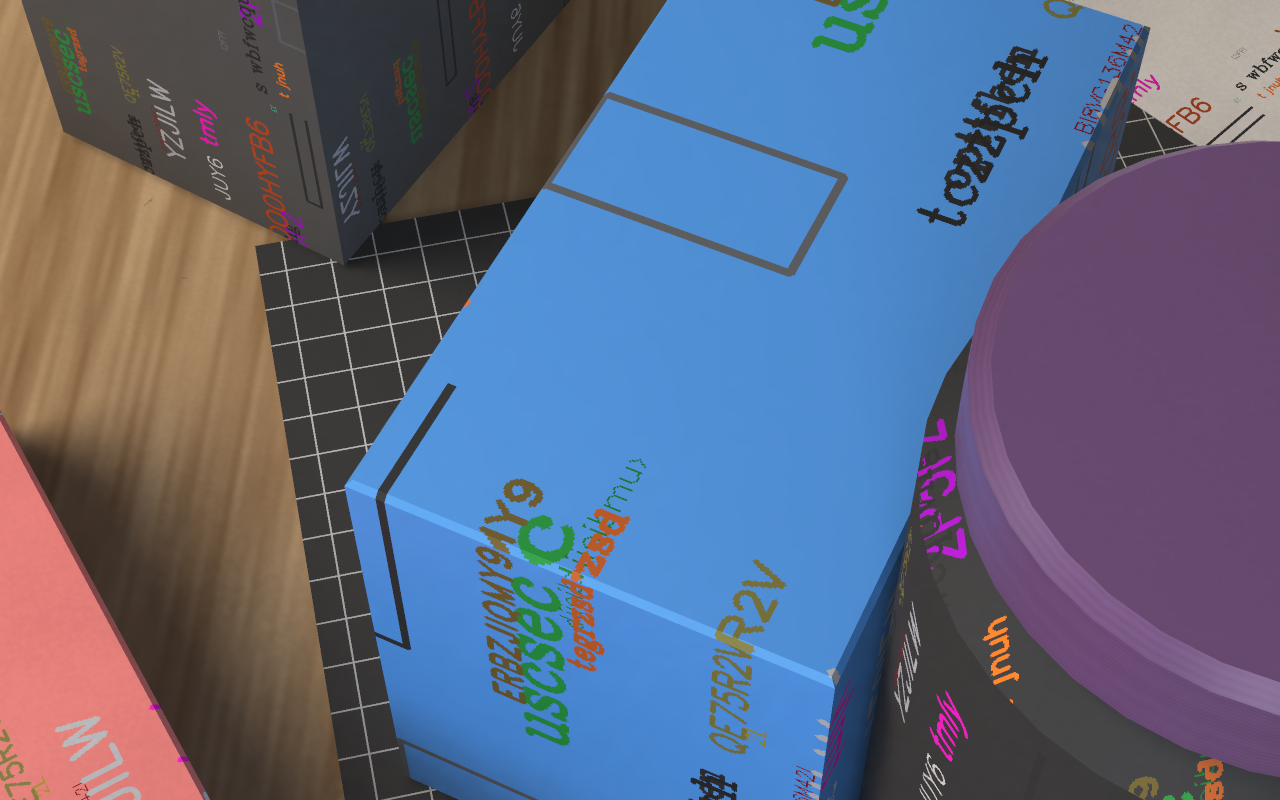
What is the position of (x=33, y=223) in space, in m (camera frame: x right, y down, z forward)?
(-0.109, -0.032, 0.392)

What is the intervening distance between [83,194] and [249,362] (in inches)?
2.02

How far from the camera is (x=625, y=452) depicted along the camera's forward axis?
26.4cm

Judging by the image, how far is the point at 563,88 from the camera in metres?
0.41

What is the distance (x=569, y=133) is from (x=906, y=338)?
144mm

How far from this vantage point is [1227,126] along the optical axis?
1.323ft

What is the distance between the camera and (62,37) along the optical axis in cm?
37.8

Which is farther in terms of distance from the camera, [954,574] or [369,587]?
[369,587]

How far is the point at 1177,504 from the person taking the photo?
200 mm

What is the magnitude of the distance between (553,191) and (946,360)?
2.25 inches

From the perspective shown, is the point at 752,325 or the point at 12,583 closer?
the point at 752,325

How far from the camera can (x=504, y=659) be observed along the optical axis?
11.01 inches

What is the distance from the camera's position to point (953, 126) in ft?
0.97

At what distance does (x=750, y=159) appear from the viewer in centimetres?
29.2

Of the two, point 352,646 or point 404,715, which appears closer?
point 404,715

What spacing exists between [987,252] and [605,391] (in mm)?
54

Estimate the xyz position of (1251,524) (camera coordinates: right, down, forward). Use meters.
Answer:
(0.056, 0.011, 0.198)

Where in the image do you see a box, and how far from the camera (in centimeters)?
(715, 396), 26.9 centimeters
